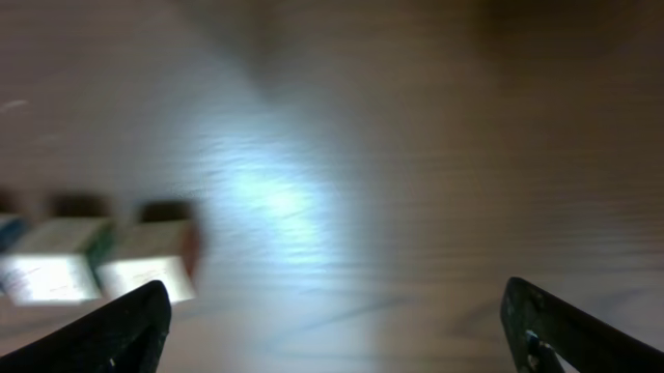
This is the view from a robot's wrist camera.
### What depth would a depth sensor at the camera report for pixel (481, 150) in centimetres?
16.4 centimetres

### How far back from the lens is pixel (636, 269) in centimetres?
21.2 centimetres

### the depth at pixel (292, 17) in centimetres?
13.1 centimetres

